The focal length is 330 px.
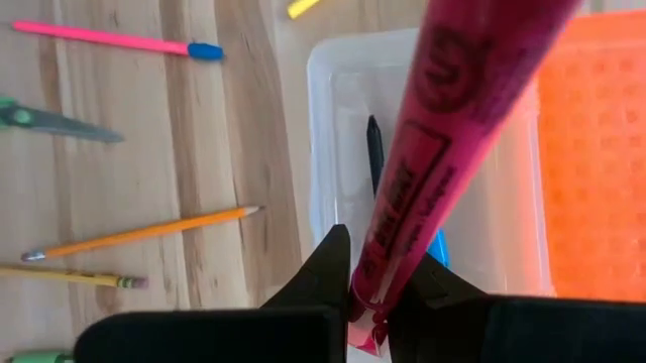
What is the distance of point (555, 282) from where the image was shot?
0.708 ft

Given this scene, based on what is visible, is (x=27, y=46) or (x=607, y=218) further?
(x=27, y=46)

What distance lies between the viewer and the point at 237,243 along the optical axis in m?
0.238

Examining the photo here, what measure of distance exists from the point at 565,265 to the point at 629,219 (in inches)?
2.01

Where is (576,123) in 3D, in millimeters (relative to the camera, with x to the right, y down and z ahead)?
(168, -40, 219)

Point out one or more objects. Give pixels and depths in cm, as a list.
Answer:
- pink marker [444,132]: 4.0 cm

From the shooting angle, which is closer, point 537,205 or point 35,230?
point 537,205

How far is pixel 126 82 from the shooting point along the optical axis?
25.0 cm

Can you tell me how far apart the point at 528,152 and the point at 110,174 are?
30.4 centimetres

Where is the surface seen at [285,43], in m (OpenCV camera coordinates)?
(-0.033, -0.103, 0.241)

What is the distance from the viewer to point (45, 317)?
0.810ft

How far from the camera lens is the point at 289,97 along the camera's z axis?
240mm

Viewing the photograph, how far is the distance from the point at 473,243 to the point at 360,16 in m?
0.181

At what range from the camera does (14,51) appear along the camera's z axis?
0.845 ft

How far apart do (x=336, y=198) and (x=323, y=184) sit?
0.014 m

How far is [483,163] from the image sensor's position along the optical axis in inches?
8.84

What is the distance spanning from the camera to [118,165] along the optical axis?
9.75 inches
